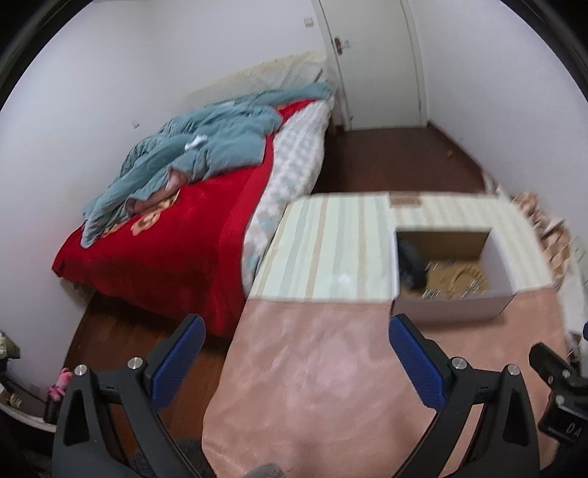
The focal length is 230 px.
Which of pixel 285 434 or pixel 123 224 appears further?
pixel 123 224

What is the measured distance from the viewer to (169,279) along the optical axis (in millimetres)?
517

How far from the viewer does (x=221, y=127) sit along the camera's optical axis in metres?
0.876

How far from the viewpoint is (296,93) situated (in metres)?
1.528

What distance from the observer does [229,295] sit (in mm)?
456

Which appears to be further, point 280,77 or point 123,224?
point 280,77

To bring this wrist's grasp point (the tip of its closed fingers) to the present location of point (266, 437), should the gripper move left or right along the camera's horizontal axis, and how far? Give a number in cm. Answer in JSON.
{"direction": "left", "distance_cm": 3.8}

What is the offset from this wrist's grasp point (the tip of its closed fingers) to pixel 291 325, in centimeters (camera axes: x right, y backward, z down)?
(-0.6, -19.6, 8.0)

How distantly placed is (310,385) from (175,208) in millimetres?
581

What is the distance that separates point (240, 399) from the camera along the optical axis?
257 millimetres

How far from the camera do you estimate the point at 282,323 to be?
33.2cm

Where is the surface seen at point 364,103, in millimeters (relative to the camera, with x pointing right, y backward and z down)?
(714, -1904, -1509)

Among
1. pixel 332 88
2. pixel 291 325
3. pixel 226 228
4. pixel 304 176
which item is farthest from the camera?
pixel 332 88

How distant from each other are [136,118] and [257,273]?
7.379 ft

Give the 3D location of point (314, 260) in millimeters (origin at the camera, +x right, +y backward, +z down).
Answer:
(34, -406, 20)

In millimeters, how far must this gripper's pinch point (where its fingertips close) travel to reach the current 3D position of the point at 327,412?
196

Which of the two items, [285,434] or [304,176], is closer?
[285,434]

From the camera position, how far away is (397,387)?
0.730 feet

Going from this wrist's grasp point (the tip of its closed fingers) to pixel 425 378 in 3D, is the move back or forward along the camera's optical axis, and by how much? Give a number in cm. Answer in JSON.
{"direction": "back", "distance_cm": 6.4}

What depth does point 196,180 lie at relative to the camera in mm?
720

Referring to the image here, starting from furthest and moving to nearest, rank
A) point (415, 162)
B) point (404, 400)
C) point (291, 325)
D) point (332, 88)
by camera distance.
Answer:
point (332, 88), point (415, 162), point (291, 325), point (404, 400)

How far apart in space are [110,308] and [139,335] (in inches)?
19.23

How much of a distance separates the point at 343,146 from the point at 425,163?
77.8 cm

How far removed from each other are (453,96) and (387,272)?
1.870 metres

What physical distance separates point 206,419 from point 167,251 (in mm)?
387

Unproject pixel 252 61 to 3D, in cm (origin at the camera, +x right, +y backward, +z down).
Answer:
(-43.7, -165.4, -190.1)

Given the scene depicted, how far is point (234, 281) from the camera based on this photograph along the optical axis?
1.435ft
